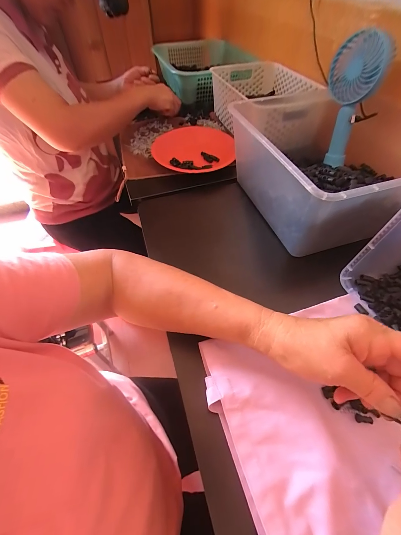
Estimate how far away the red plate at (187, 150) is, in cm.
57.2
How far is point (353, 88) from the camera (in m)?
0.450
